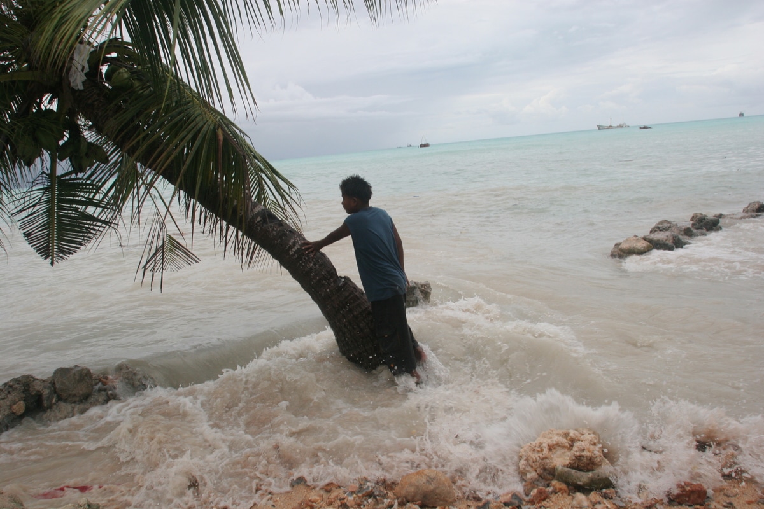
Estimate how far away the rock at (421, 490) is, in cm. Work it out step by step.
Endpoints: (396, 485), (455, 500)
Physical size ≈ 36.0 cm
Size in the image = √((455 - 396)² + (500 - 485)²) = 61 px
Focal length ≈ 510 px
Depth = focal length · physical size / size in the image = 510 · 36.0 / 61 = 301.0 cm
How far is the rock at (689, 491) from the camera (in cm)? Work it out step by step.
Endpoints: (668, 492), (706, 495)
Physical size ≈ 21.6 cm
Size in the image = √((706 - 668)² + (495 - 492)²) = 38 px
Depth = focal length · physical size / size in the image = 510 · 21.6 / 38 = 289.9 cm
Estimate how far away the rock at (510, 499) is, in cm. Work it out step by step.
Endpoints: (499, 498), (524, 500)
Physical size ≈ 14.7 cm
Size in the image = √((524 - 499)² + (500 - 498)²) = 25 px
Depth = focal length · physical size / size in the image = 510 · 14.7 / 25 = 299.9 cm
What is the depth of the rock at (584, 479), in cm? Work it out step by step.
Endpoints: (554, 477), (612, 483)
Physical size ≈ 34.6 cm
Size in the image = √((612 - 554)² + (483 - 477)²) = 58 px
Depth = focal length · physical size / size in the image = 510 · 34.6 / 58 = 304.2 cm
